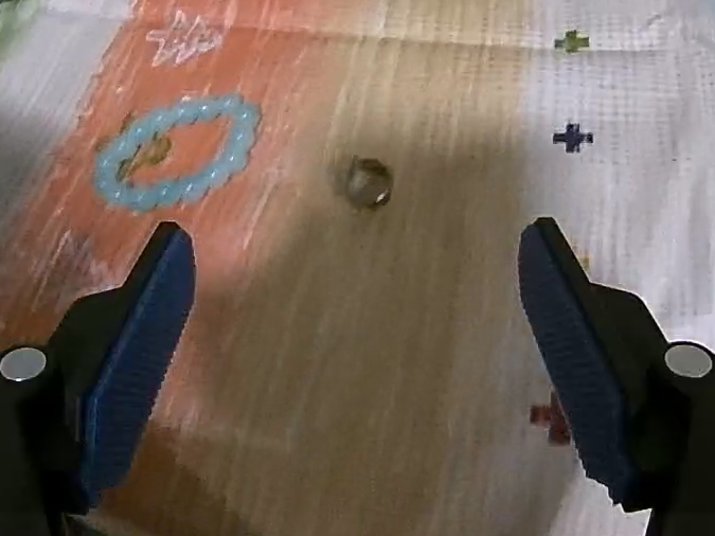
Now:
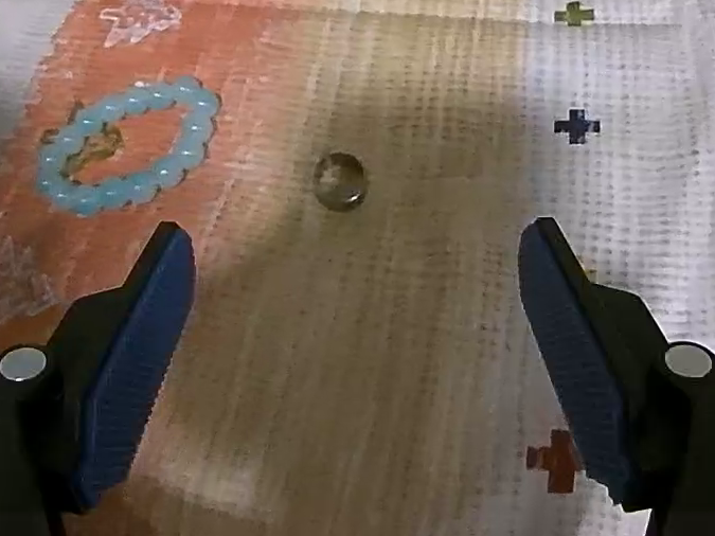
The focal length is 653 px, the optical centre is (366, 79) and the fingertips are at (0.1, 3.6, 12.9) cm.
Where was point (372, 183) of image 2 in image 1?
[396, 185]
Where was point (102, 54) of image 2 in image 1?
[150, 71]
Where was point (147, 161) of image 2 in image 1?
[196, 165]
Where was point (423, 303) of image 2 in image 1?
[440, 287]
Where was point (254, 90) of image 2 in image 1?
[291, 105]
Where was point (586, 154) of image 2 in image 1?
[581, 161]
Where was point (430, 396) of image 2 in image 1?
[448, 365]
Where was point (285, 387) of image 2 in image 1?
[321, 357]
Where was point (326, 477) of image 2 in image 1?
[358, 433]
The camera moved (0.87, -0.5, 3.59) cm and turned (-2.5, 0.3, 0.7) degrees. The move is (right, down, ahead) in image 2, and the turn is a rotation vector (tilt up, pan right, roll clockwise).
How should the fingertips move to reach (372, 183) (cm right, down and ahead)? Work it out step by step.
In image 1: (396, 185)
Lens distortion: small
Corrected for the turn = (396, 185) rotated by (2.5, -0.3, -0.7) degrees = (394, 156)
Disparity in y = 156 − 183 = -27 px
Pixels from centre = 156 − 79 = 77 px
Depth = (focal length × move down − pixels from centre × move ahead) ÷ disparity = (653 × (-0.5) − 77 × 3.59) ÷ (-27) = (-326.5 − 276.43) ÷ (-27) = -602.93 ÷ (-27) = 22.3 cm
Right of the camera = (x − centre x) × depth ÷ focal length = (372 − 366) × 22.3 ÷ 653 = 0.2 cm
Down from the camera = (y − centre y) × depth ÷ focal length = (183 − 79) × 22.3 ÷ 653 = 3.6 cm
Offset = (right, down, depth) − fingertips = (0.2, 3.6, 22.3) − (0.1, 3.6, 12.9) = (0.1, 0.0, 9.4) cm
Between the fingers? no
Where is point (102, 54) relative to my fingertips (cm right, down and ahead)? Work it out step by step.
In image 1: (150, 71)
Lens distortion: too large to triangulate
Depth ≈ 27.6 cm
Right of the camera ≈ -11.9 cm
Down from the camera ≈ -1.1 cm
Offset = (right, down, depth) − fingertips = (-11.9, -1.1, 27.6) − (0.1, 3.6, 12.9) = (-12.0, -4.7, 14.7) cm
Between the fingers? no
